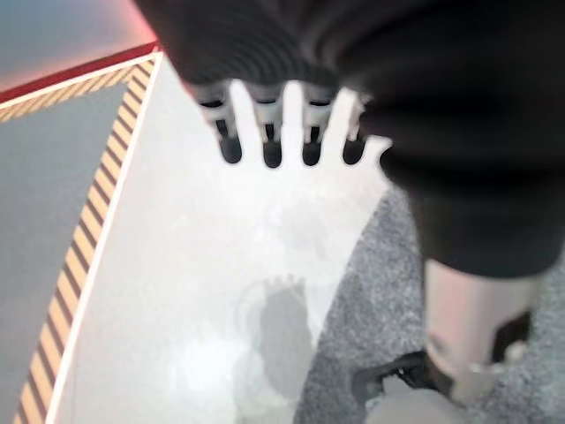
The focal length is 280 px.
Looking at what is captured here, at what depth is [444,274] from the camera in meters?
0.069

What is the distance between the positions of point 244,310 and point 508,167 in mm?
606

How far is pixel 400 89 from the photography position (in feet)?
0.168

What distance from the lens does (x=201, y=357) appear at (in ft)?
1.936

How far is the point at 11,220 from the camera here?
0.836 m

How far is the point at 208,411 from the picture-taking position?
1.798ft

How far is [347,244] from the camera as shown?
0.614 metres

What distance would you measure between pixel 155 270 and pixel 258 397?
1.267ft

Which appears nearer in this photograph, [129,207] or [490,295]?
[490,295]

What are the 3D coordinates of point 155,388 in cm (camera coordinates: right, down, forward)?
(-28.1, 34.3, 58.7)

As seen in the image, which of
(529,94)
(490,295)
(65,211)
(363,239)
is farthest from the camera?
(65,211)

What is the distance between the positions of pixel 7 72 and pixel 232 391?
1313mm

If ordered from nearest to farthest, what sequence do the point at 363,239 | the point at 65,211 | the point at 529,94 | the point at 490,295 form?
the point at 529,94 < the point at 490,295 < the point at 363,239 < the point at 65,211

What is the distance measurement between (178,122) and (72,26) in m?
0.472

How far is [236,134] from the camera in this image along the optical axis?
0.137 meters

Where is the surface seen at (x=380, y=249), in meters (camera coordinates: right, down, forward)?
(0.198, 0.048, 0.589)

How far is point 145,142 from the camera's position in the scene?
878 mm

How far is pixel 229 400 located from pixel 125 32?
1.168 meters

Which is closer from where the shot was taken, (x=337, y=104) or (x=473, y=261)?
(x=473, y=261)

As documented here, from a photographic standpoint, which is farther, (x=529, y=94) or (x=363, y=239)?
(x=363, y=239)

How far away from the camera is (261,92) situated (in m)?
0.091

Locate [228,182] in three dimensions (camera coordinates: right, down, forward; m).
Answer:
(-0.163, -0.122, 0.749)

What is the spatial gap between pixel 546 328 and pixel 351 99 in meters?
0.666
